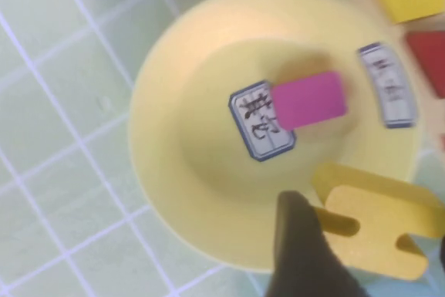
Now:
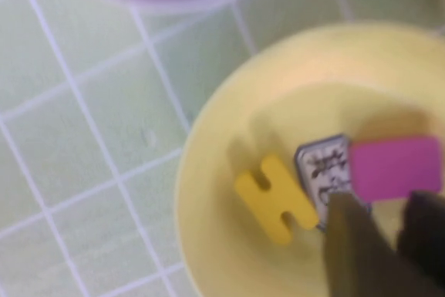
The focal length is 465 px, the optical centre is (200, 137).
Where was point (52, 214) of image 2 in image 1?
[24, 181]
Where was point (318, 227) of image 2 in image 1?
[255, 158]
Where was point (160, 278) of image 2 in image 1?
[126, 223]
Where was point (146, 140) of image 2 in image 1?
[101, 104]
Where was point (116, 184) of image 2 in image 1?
[78, 147]
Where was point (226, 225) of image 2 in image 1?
[177, 168]
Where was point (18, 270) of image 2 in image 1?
out of view
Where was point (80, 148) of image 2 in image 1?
[43, 119]
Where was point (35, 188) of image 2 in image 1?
[6, 159]
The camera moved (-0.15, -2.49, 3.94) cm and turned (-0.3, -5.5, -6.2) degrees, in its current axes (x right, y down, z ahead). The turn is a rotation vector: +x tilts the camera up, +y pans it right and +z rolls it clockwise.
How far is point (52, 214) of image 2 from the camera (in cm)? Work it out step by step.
Match in image 1: (24, 181)
Lens distortion: small
Without the rotation = (24, 181) rotated by (0.3, 5.5, 6.2) degrees = (70, 161)
Parallax in y = 161 - 214 = -53 px
Pixels from centre = 161 - 137 = 24 px
Depth = (focal length × move down - pixels from centre × move ahead) / parallax = (465 × (-2.49) - 24 × 3.94) / (-53) = (-1157.85 - 94.56) / (-53) = -1252.41 / (-53) = 23.6 cm
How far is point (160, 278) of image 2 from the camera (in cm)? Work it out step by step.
Match in image 1: (126, 223)
Lens distortion: small
Without the rotation = (126, 223) rotated by (0.3, 5.5, 6.2) degrees = (163, 214)
Parallax in y = 214 - 278 = -64 px
Pixels from centre = 214 - 137 = 77 px
Depth = (focal length × move down - pixels from centre × move ahead) / parallax = (465 × (-2.49) - 77 × 3.94) / (-64) = (-1157.85 - 303.38) / (-64) = -1461.23 / (-64) = 22.8 cm
